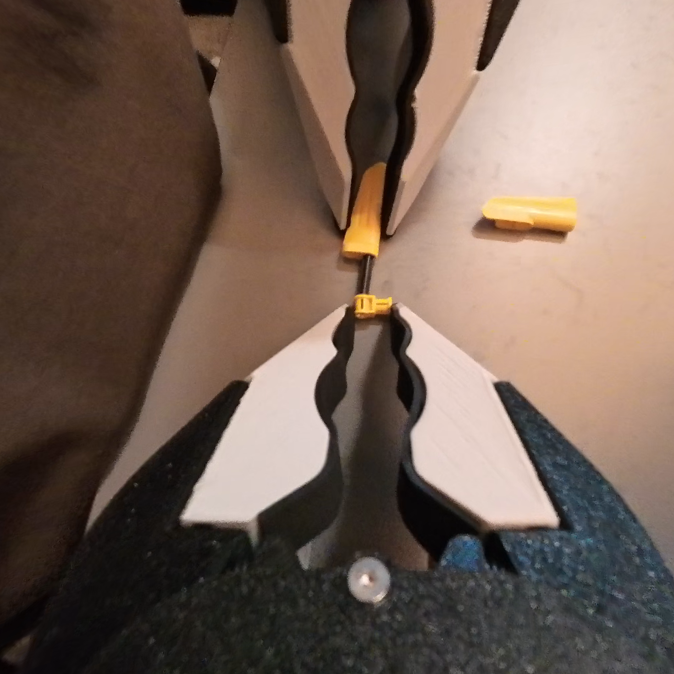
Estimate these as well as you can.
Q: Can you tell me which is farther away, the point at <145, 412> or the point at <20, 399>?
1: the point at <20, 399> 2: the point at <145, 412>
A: 2
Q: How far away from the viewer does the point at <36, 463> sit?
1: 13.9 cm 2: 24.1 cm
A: 1
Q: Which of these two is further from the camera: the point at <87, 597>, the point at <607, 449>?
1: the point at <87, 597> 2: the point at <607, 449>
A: 2
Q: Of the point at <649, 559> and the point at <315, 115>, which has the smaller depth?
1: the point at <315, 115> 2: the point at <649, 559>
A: 2
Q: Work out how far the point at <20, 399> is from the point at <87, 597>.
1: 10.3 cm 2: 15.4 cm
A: 1
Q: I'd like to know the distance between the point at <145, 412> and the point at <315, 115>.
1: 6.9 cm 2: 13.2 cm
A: 2
